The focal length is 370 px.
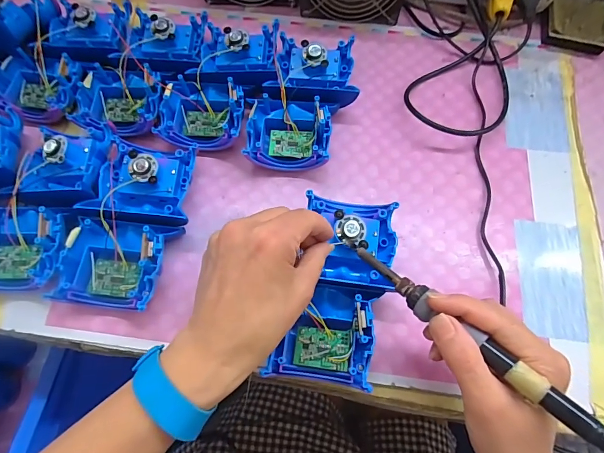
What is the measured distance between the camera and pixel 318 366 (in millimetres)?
290

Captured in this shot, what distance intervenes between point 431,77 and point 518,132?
0.11 m

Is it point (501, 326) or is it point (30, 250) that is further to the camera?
point (30, 250)

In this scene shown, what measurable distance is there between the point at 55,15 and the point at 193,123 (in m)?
0.23

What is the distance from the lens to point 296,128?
0.37 m

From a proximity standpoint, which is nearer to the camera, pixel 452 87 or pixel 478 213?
pixel 478 213

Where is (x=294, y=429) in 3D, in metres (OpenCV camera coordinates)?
(-0.010, 0.251, 0.454)

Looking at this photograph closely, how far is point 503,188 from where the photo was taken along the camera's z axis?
0.36m

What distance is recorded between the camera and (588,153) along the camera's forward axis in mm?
383

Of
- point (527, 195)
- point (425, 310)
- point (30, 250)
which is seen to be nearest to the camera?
point (425, 310)

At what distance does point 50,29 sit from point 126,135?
0.17m

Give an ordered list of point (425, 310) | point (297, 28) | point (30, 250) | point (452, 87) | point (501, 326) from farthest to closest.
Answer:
1. point (297, 28)
2. point (452, 87)
3. point (30, 250)
4. point (425, 310)
5. point (501, 326)

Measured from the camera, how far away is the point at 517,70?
42.0 cm

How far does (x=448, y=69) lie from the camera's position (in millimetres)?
421

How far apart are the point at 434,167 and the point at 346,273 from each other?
0.15 m

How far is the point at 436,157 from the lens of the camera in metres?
0.38

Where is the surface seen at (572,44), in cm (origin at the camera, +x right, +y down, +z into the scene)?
(32.4, -21.8, 43.9)

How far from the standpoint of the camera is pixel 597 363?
307 mm

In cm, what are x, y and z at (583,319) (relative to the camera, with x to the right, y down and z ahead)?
(24.3, 8.0, 31.6)

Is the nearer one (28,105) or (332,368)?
(332,368)

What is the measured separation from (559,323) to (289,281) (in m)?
0.25

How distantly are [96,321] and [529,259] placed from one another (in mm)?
393

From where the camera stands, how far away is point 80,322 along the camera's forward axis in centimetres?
31.9
